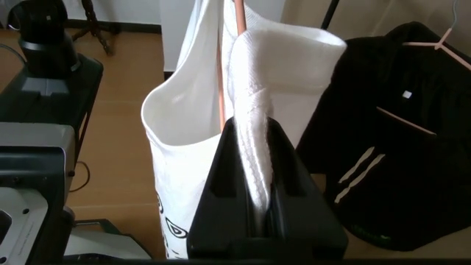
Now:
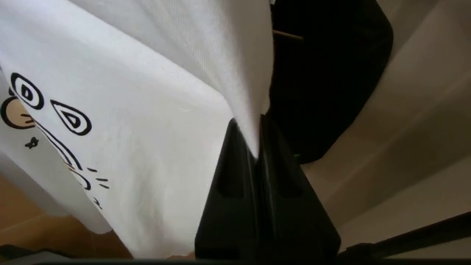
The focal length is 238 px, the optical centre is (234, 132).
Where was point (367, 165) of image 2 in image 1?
out of view
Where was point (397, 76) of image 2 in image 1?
out of view
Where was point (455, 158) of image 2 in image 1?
out of view
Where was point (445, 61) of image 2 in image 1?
out of view
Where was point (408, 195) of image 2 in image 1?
out of view
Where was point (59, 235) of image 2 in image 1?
[137, 227]
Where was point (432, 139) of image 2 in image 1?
out of view
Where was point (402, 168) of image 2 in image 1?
out of view
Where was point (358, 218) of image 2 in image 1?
out of view
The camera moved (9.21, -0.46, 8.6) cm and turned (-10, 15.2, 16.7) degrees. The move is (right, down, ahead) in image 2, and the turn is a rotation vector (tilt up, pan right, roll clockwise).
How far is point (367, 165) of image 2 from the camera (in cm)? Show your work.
Same point in image 1: out of view, so can't triangulate
Depth by eye ≈ 61.1 cm
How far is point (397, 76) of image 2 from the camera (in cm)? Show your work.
Same point in image 1: out of view, so can't triangulate
Depth by eye ≈ 46.0 cm
